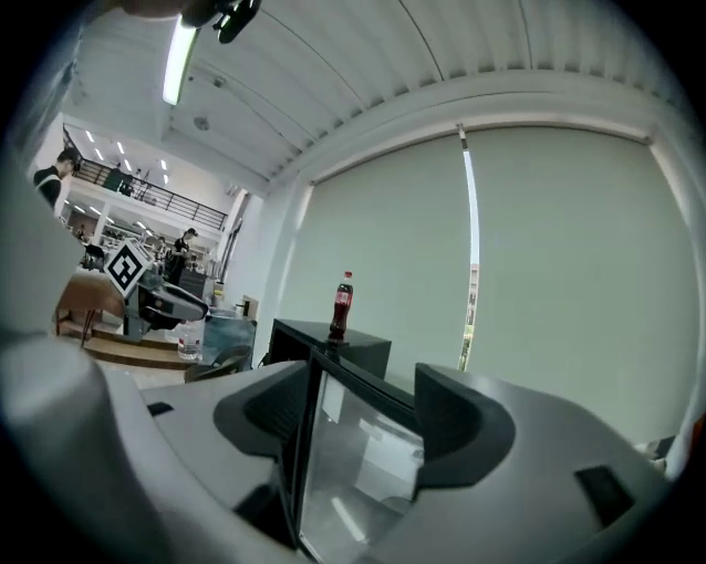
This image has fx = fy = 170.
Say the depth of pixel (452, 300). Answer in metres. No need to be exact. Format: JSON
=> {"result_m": 0.79}
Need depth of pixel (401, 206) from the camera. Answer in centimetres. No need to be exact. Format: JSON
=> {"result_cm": 110}
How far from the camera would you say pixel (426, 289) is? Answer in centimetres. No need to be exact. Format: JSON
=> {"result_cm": 89}
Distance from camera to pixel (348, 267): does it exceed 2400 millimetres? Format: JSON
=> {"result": false}
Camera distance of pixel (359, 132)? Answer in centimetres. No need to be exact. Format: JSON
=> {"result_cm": 128}
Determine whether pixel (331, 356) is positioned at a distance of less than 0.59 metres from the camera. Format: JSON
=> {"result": true}
